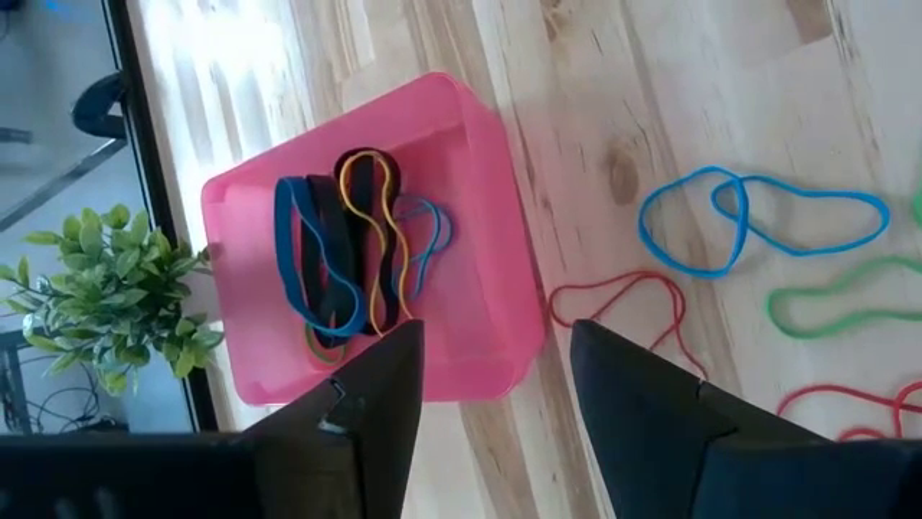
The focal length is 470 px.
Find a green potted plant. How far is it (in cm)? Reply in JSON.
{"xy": [104, 319], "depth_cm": 35.6}
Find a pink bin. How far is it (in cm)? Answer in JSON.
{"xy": [427, 123], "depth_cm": 32.5}
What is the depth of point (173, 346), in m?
0.384
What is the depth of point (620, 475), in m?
0.082
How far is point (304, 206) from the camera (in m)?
0.369
